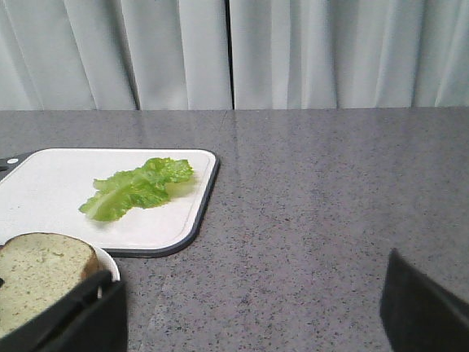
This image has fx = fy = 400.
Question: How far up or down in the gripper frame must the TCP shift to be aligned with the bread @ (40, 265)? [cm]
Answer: Down by 12.3 cm.

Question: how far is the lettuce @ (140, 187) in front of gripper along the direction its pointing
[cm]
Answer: 38.7 cm.

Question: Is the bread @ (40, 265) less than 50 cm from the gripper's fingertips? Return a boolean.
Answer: True

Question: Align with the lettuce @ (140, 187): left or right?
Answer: Left.

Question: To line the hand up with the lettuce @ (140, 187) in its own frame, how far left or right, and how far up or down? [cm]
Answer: Left by 13.9 cm; down by 11.3 cm.

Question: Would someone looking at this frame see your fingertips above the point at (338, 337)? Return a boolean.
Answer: True.

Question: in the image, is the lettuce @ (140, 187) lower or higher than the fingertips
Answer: Higher.

